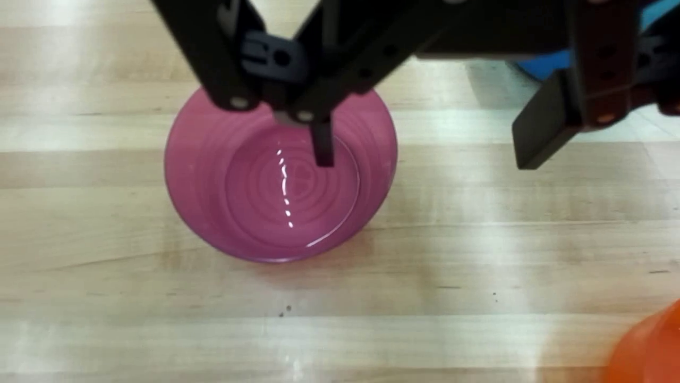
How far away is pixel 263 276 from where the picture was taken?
0.218 meters

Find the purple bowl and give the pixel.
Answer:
(297, 212)

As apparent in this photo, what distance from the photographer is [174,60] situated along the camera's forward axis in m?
0.270

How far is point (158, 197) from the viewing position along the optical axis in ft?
0.774

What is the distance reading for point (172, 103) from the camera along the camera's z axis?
25.9cm

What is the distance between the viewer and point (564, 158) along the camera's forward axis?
245 mm

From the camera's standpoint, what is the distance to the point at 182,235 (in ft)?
0.743

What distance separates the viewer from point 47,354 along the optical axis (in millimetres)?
204
